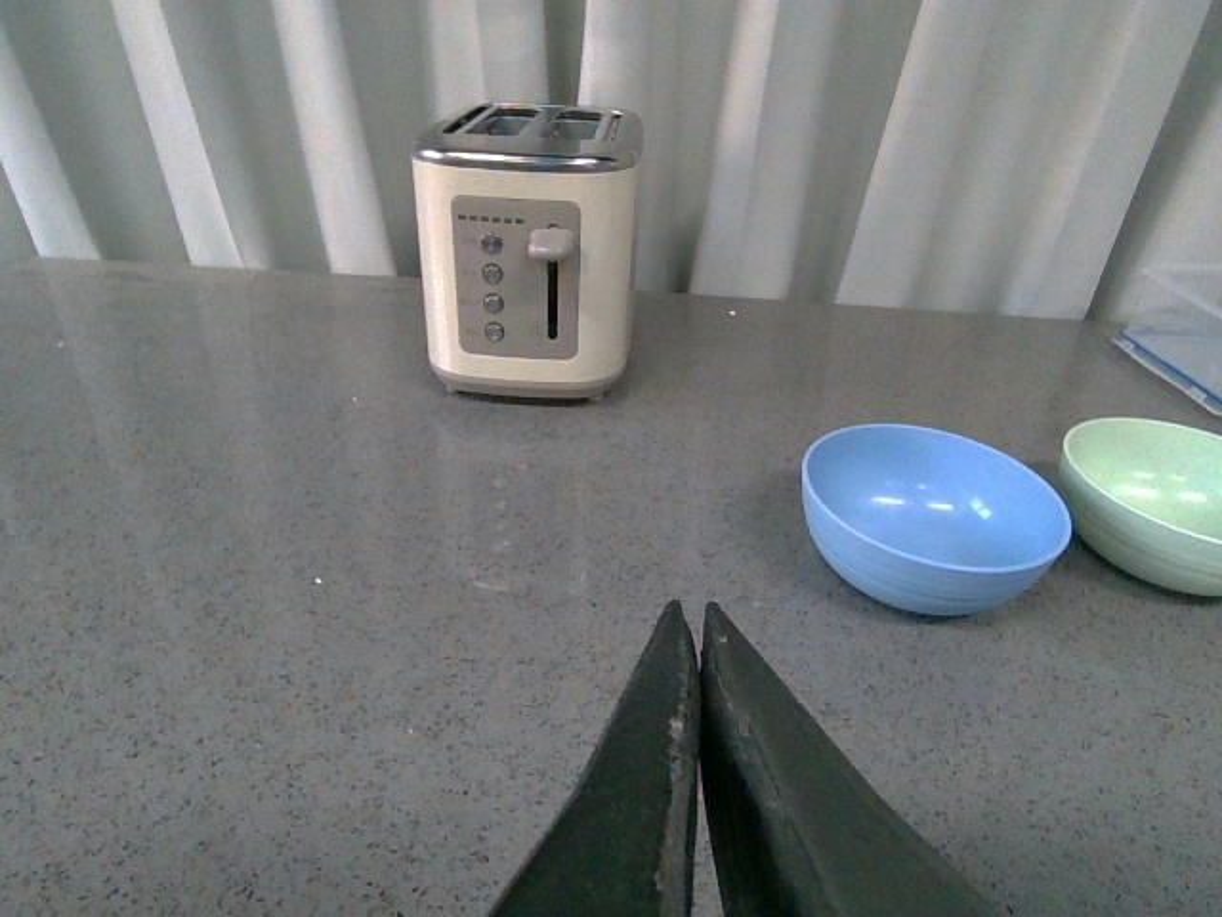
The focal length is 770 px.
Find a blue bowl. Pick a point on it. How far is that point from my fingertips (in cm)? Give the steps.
Where the fingertips would meet: pixel (677, 630), depth ≈ 10.2 cm
Blue bowl: pixel (934, 516), depth ≈ 44.2 cm
Forward = object depth - fingertip depth = 44.2 - 10.2 = 34.0 cm
Right of the fingertips ≈ 18.0 cm
Down from the fingertips ≈ 0.6 cm
Straight-line distance = sqrt(forward^2 + right^2 + down^2) = sqrt(34.0^2 + 18.0^2 + 0.6^2) = 38.5 cm
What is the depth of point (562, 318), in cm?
52.0
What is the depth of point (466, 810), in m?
0.286
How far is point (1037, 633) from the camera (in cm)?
38.0
